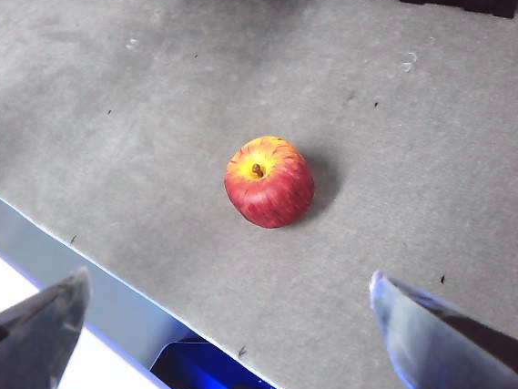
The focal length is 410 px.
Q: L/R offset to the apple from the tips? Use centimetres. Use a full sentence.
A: The lateral shift required before the jaws line up with the apple is 2.7 cm right.
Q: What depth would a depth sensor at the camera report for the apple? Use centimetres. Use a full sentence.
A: The distance from the camera to the apple is 31.5 cm.
